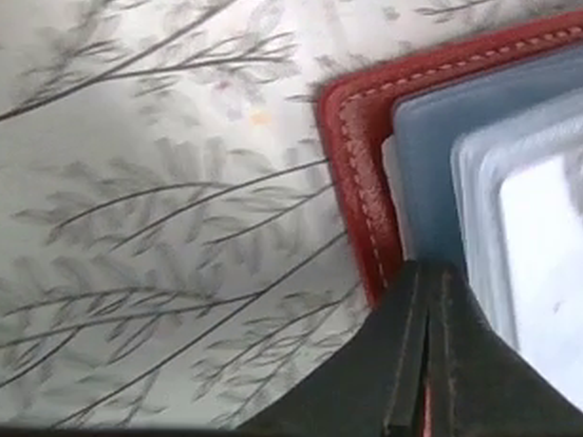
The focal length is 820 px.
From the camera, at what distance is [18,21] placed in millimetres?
120

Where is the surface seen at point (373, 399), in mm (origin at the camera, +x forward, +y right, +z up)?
(85, 9, -18)

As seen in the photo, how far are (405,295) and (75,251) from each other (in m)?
0.05

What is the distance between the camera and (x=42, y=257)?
0.13m

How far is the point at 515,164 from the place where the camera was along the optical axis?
13.0 cm

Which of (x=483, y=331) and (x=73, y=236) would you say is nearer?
(x=483, y=331)

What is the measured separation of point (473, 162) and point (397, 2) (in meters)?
0.03

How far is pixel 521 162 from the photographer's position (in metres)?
0.13

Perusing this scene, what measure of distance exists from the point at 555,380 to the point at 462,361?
66 millimetres

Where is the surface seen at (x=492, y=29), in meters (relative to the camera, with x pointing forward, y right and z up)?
(0.148, 0.038, 0.036)

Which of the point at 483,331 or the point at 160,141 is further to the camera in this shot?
the point at 160,141

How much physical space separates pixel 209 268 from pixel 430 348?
1.88 inches

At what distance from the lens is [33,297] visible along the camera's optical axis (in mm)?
129

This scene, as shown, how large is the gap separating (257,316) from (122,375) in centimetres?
2.3

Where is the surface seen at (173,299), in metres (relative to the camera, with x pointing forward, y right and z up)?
(0.137, -0.018, -0.013)

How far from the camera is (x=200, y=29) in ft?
0.42

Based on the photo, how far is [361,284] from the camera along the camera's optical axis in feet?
0.49

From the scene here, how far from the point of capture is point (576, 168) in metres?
0.13

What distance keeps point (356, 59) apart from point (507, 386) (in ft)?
0.23

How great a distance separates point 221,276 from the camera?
13.9cm
